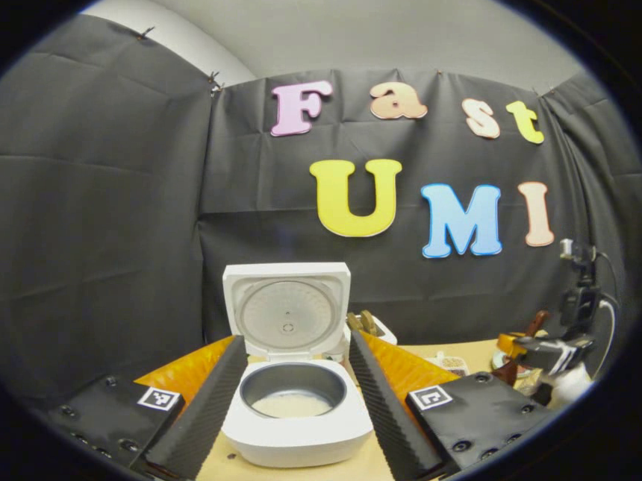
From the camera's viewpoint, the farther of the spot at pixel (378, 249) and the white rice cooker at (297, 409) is the spot at pixel (378, 249).
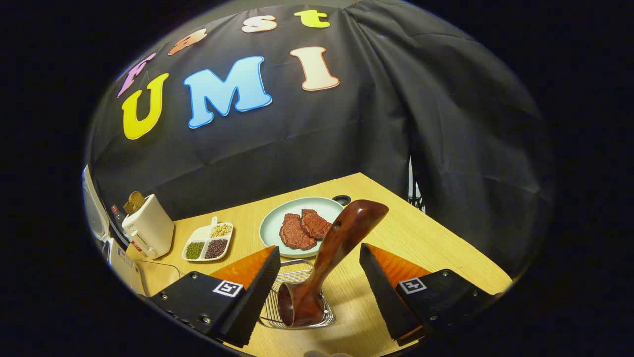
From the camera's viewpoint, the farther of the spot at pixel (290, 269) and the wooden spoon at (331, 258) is the spot at pixel (290, 269).
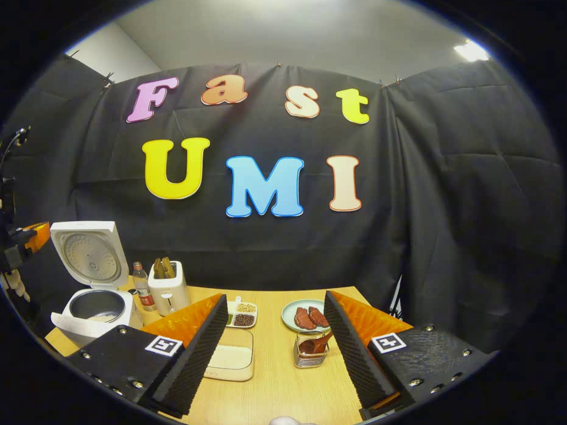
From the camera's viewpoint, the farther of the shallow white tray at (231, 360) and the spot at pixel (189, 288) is the spot at pixel (189, 288).
